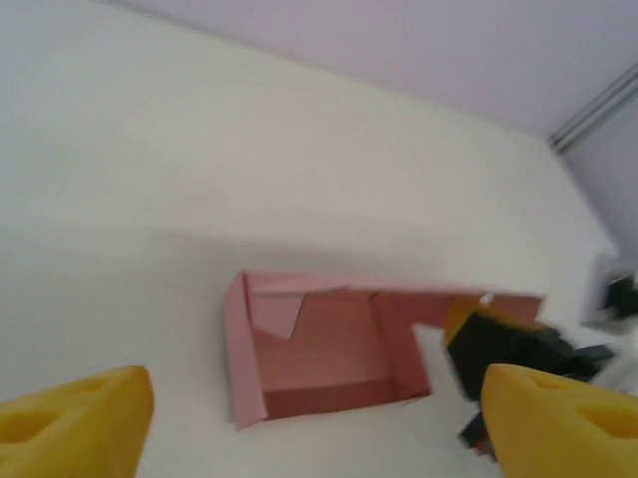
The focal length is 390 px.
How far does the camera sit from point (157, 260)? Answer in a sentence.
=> The depth is 31.4cm.
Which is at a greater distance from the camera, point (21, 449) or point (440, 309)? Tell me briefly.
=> point (440, 309)
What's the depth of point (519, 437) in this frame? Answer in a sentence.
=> Point (519, 437) sits about 7.8cm away.
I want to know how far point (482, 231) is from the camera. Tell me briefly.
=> 52.4cm from the camera.
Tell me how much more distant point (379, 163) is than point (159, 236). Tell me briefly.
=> 18.7cm.
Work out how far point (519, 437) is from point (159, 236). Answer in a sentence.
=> The distance is about 30.5cm.
